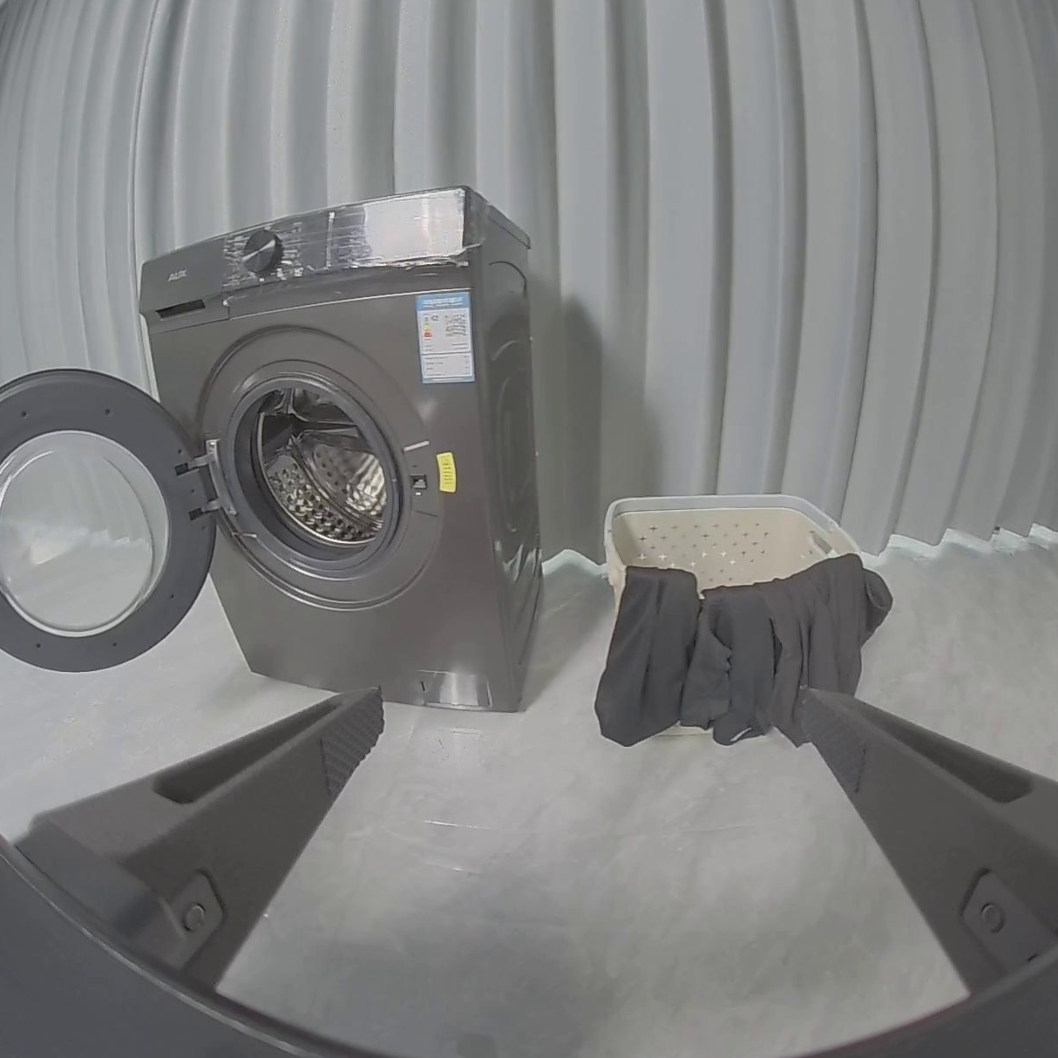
### Could a parallel gripper set to 20 cm close around the garment at column 637, row 702? Reply YES or NO.
YES.

### How far away does the basket at column 730, row 539 sit from the point where this was shot?
Approximately 84.6 cm.

### From the basket at column 730, row 539, how far is the garment at column 637, row 702?
Approximately 38.8 cm.

